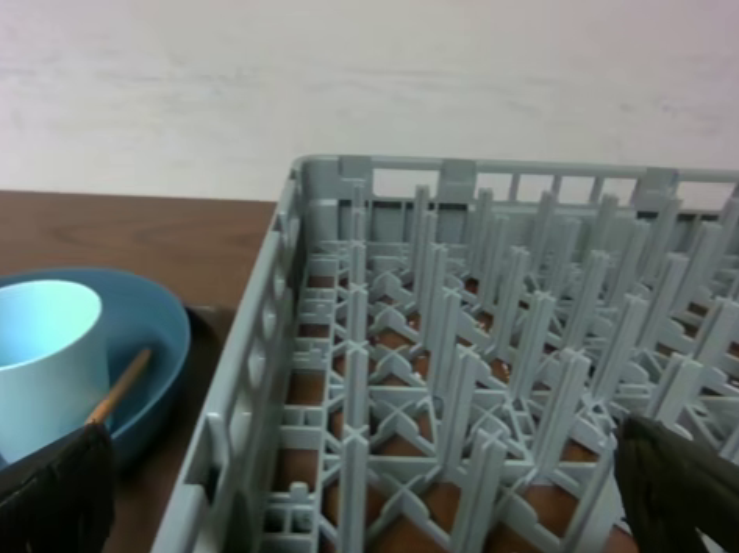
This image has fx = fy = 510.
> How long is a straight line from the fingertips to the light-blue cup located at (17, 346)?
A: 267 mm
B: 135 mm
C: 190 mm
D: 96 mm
A
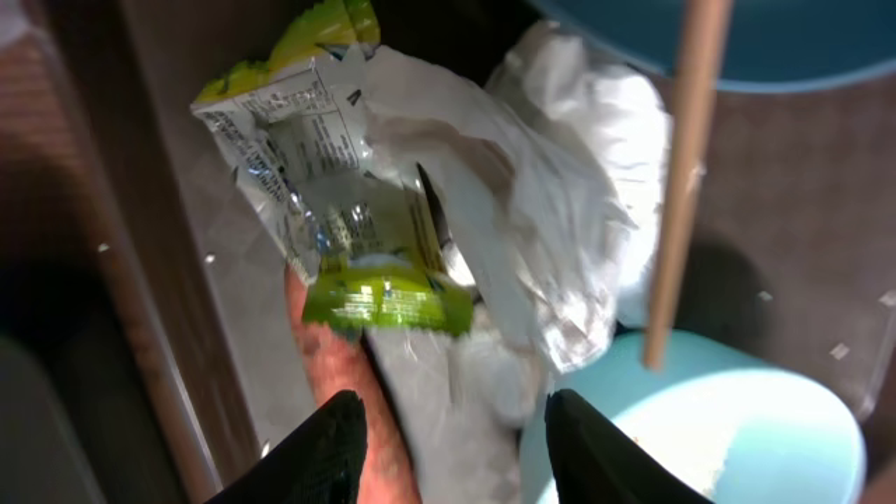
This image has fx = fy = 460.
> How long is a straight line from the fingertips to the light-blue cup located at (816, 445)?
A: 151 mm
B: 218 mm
A
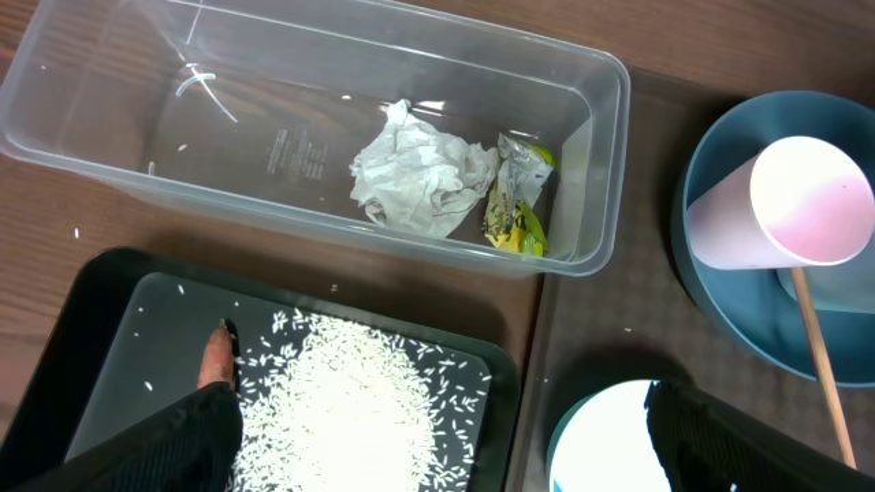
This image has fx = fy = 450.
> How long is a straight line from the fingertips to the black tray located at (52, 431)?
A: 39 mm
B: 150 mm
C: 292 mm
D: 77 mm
C
